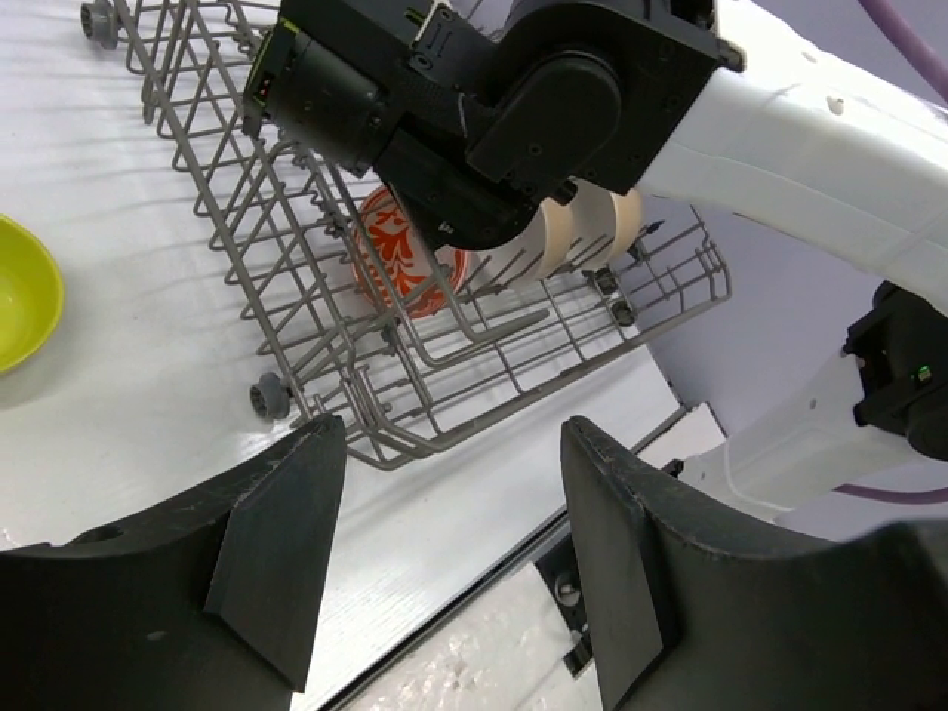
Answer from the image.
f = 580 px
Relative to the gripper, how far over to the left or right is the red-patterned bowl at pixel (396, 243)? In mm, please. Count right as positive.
-68
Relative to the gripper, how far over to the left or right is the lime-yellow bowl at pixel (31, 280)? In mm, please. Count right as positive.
-269
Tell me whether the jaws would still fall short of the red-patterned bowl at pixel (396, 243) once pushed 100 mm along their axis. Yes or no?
yes
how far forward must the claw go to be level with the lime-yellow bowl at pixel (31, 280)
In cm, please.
18.2
